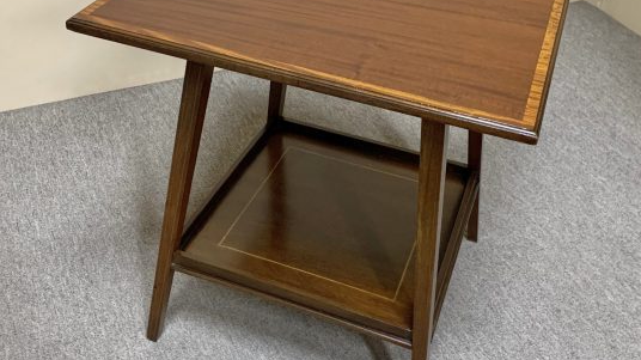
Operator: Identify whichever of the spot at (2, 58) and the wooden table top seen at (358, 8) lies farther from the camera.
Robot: The spot at (2, 58) is deeper.
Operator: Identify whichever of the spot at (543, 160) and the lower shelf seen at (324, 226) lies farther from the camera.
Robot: The spot at (543, 160) is deeper.
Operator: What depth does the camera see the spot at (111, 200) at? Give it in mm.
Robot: Its depth is about 2385 mm.
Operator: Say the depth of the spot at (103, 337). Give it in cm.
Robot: Approximately 207.7 cm.
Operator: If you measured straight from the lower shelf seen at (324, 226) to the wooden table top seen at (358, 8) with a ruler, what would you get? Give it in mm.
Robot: It comes to 449 mm.
